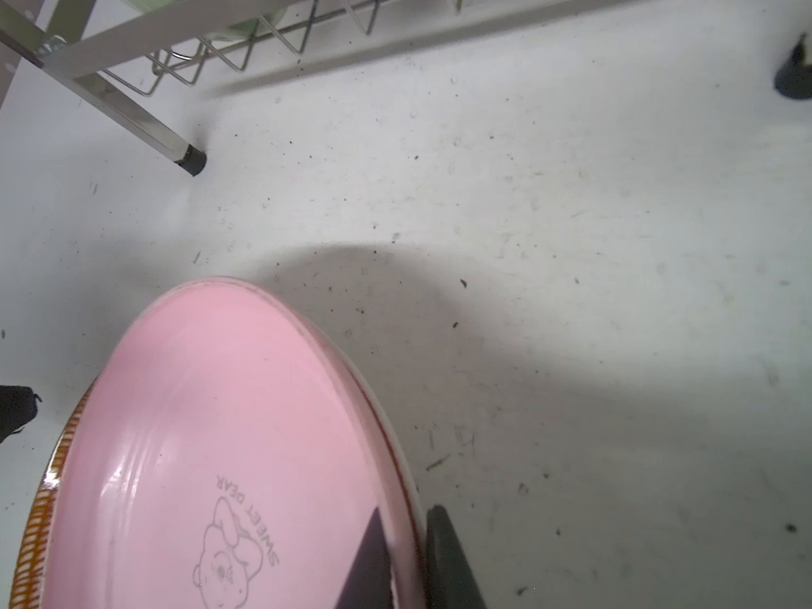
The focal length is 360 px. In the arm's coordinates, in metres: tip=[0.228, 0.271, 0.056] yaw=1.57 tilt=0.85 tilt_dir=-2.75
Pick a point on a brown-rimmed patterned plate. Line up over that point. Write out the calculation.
Brown-rimmed patterned plate: at (32, 536)
Where the gripper would land: (454, 497)
Gap right in the picture ≈ -0.194 m
Gap up in the picture ≈ -0.019 m
Picture right, in the arm's axes = (cos(yaw), sin(yaw)) = (cos(1.57), sin(1.57)) = (0.001, 1.000)
Picture up, in the arm's axes = (-sin(yaw), cos(yaw)) = (-1.000, 0.001)
Move = gap right × picture right + gap up × picture up = -0.194 × (0.001, 1.000) + (-0.019) × (-1.000, 0.001) = (0.019, -0.194) m
New position = tip + move = (0.228, 0.271) + (0.019, -0.194) = (0.247, 0.077) m
Distance to move = √(0.019² + (-0.194)²) = 0.195 m
Lined up before the move (within 0.02 m)? 0.195 ≥ 0.02, so no
